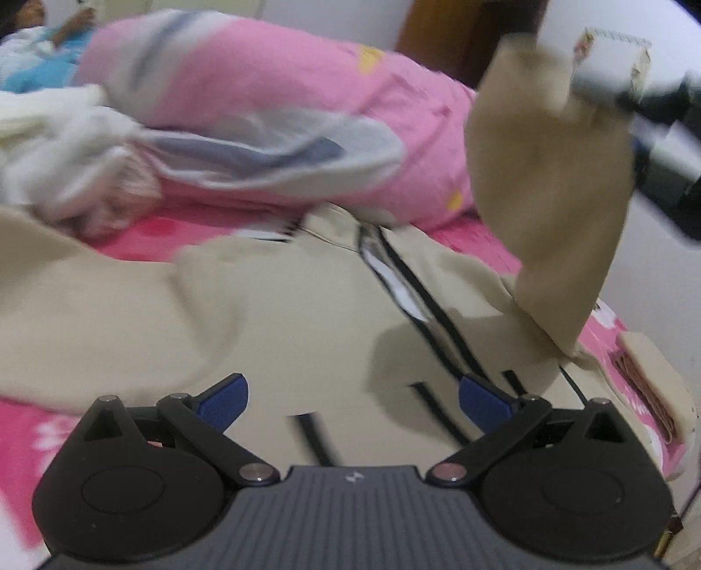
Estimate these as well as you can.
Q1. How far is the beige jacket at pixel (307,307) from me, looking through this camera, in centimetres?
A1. 30.4

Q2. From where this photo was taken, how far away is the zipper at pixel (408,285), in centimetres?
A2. 39.5

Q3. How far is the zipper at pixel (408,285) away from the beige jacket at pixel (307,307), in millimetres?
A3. 144

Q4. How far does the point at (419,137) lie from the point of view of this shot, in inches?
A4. 17.9

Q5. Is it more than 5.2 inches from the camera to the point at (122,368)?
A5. Yes

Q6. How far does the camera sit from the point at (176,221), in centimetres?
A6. 37.7

